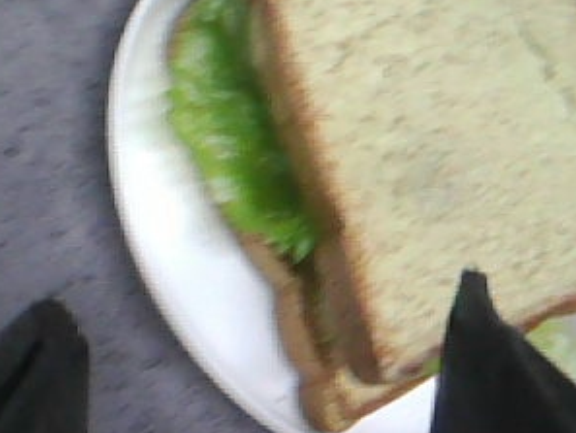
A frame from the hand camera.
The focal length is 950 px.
How far is the surface at (421, 268) from me, looking through this camera?
=> 24.4 centimetres.
Tell me how far into the scene the surface at (123, 383) sits, measured from the camera.
=> 25.6 centimetres.
the depth at the surface at (12, 406)?
=> 9.5 centimetres.
